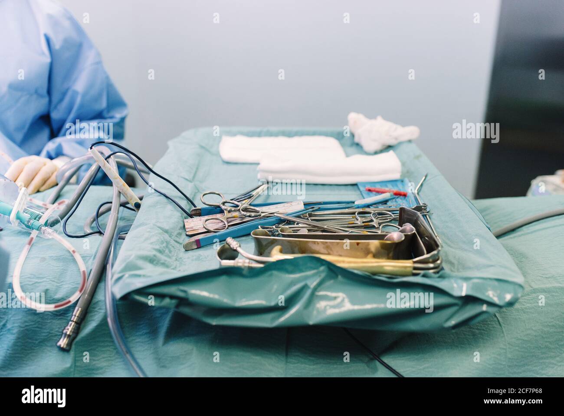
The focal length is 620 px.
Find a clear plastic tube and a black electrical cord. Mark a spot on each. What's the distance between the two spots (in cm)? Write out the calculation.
Clear plastic tube: at (23, 257), depth ≈ 76.4 cm
Black electrical cord: at (101, 205), depth ≈ 87.5 cm
Difference across the image ≈ 9.0 cm
Depth difference = 87.5 - 76.4 = 11.1 cm
Straight-line distance = √(difference across the image² + depth difference²) = √(9.0² + 11.1²) = 14.3 cm
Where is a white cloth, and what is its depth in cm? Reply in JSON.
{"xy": [330, 169], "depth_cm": 99.6}
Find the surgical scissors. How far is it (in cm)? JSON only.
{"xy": [234, 208], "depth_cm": 85.1}
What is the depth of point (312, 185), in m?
0.999
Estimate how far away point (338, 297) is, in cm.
66.6
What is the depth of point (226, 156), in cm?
108.5
